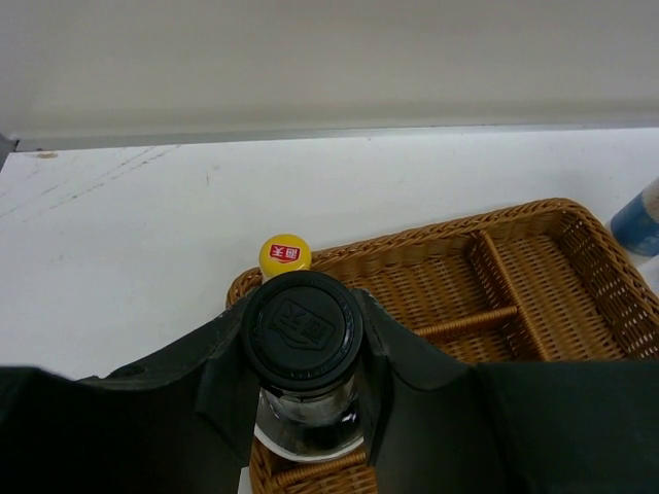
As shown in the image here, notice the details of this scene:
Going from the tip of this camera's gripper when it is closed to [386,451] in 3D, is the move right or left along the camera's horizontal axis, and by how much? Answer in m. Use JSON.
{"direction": "right", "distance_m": 0.017}

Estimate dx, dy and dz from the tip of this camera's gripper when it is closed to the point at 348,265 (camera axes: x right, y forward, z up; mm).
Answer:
(32, 268, 4)

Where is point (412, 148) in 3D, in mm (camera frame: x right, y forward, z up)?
(124, 551, 143)

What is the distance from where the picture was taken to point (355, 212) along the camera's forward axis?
0.503m

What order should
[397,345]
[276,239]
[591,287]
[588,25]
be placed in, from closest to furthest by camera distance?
[397,345]
[276,239]
[591,287]
[588,25]

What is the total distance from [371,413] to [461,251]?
38.8 cm

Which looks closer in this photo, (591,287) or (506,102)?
(591,287)

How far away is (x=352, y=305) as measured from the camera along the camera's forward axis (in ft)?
0.358

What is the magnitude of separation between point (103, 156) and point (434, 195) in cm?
45.6

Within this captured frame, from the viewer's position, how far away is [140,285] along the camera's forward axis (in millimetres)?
461

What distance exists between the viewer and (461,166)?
0.535 metres

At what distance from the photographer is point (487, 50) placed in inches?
19.31

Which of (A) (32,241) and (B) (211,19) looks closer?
(B) (211,19)

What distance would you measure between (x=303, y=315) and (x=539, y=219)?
0.418 meters

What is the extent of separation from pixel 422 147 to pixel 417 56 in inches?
4.57

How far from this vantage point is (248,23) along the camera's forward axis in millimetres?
453

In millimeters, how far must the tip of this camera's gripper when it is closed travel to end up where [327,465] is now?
232

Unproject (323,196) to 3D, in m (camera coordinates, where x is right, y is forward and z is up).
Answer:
(0.002, 0.515, 0.073)

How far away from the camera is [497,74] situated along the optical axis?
1.715 ft

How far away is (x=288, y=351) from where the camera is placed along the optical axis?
0.333ft

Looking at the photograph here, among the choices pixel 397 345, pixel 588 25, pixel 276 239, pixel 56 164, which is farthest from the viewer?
pixel 56 164

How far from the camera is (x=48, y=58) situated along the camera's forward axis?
0.488 metres

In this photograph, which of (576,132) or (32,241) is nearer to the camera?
(32,241)

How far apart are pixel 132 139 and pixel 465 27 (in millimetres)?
467

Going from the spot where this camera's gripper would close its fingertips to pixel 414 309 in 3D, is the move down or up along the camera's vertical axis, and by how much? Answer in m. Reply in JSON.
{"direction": "down", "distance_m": 0.044}

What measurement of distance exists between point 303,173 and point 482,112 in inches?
10.97

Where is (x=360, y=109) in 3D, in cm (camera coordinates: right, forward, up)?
(5.5, 57.0, 20.4)
